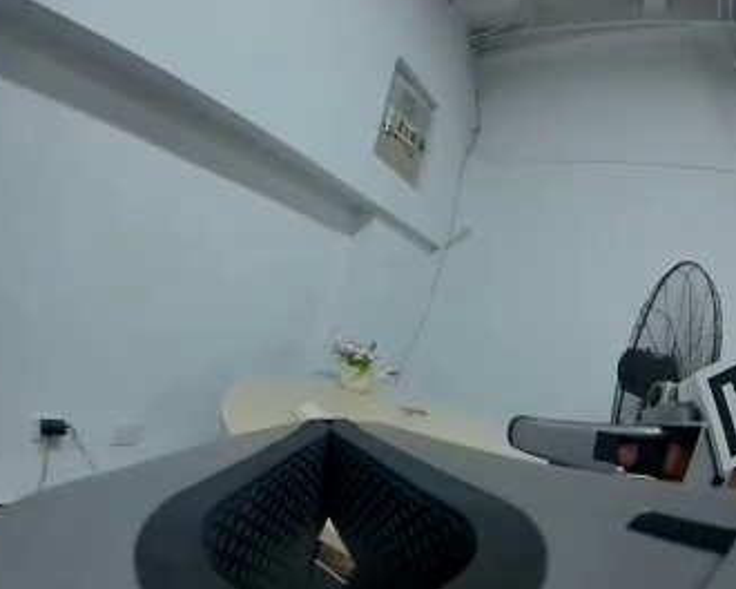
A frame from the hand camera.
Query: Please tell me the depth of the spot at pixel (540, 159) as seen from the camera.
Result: 6.3 feet.
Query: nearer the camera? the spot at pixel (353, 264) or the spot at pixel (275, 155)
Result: The spot at pixel (275, 155).
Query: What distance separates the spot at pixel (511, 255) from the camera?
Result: 6.4 feet.
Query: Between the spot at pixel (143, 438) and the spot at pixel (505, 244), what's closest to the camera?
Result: The spot at pixel (143, 438).
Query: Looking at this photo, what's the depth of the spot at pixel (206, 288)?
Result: 3.5 feet.
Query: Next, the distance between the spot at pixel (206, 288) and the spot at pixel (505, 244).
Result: 5.5 feet.
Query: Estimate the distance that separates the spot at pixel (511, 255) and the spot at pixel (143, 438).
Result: 6.6 feet.
